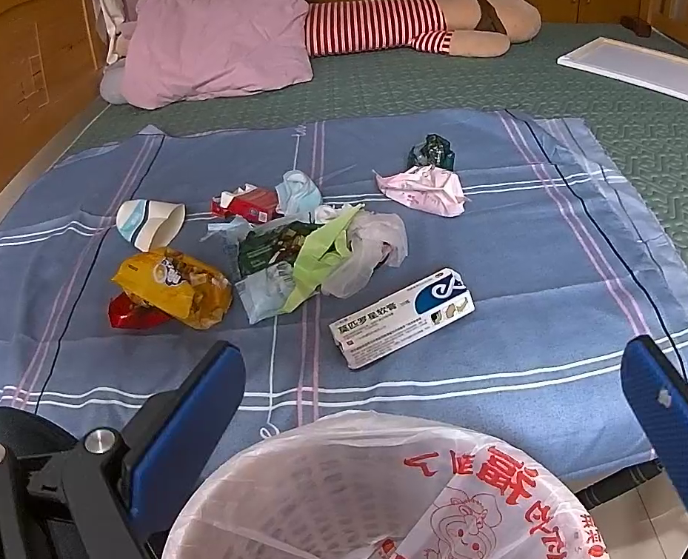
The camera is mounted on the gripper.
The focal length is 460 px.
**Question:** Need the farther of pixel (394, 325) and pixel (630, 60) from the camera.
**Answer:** pixel (630, 60)

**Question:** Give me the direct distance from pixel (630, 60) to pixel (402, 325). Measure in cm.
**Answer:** about 116.8 cm

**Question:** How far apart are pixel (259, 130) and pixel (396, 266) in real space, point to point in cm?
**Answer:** about 47.2 cm

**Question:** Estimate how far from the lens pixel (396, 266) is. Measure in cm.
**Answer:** about 51.9 cm

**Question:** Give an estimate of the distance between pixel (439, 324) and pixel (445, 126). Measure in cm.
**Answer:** about 46.3 cm

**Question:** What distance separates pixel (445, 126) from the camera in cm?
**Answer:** about 76.3 cm

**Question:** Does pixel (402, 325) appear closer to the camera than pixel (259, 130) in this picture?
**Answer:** yep

